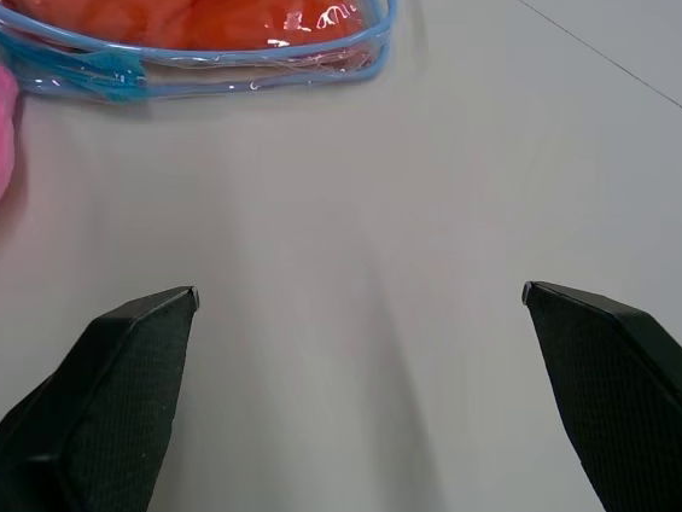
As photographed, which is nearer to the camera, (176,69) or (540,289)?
(540,289)

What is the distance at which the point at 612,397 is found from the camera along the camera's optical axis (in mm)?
70

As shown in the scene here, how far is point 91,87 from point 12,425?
0.154 m

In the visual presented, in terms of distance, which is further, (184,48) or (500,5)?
(500,5)

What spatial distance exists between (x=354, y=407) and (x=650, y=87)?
27.3 cm

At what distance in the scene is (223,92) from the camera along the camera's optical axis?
0.222 metres

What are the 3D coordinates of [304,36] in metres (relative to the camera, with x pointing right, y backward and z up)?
(-0.016, -0.206, 0.095)

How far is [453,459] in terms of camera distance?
15.2 cm

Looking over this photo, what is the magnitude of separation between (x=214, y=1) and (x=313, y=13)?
4.2cm

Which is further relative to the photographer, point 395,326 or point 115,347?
point 395,326

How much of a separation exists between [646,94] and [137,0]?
28.3cm

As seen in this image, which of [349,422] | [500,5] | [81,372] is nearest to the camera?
[81,372]

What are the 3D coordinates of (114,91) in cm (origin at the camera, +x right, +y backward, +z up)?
(-8.5, -17.9, 6.2)

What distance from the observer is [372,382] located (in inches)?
6.50

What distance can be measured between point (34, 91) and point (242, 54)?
81mm

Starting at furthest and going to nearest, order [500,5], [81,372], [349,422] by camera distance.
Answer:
[500,5] → [349,422] → [81,372]

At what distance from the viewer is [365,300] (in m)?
0.180

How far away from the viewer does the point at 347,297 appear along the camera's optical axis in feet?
0.591

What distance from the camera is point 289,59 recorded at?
20.3 centimetres

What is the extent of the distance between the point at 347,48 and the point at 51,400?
0.624 feet

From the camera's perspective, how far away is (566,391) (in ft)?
0.276

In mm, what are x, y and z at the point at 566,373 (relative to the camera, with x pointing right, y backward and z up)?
(40, -84, -21)

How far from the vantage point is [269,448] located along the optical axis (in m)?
0.149
